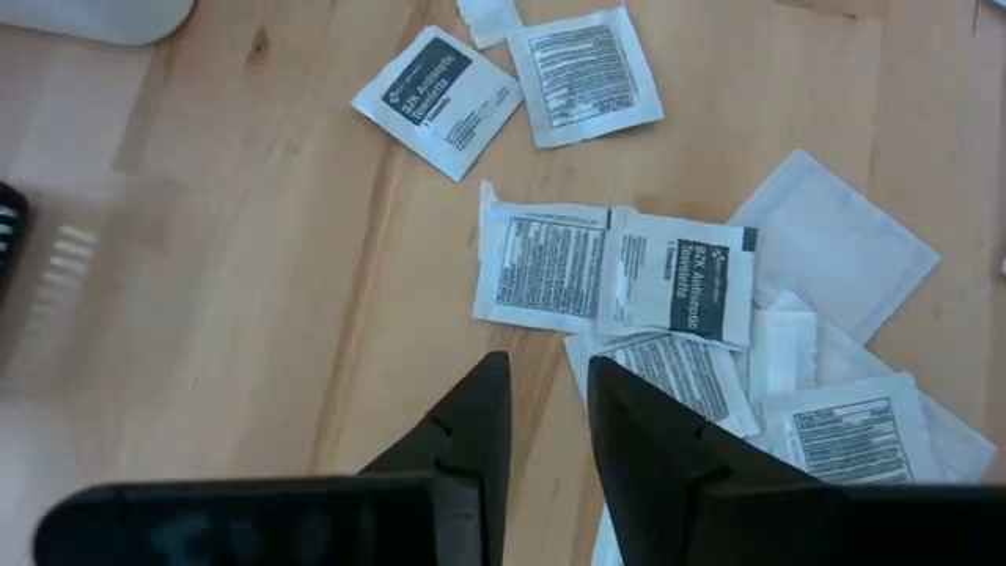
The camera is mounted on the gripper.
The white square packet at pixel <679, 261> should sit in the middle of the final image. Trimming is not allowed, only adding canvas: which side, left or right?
right
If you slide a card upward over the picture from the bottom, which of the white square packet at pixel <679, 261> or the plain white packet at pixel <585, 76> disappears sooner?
the white square packet
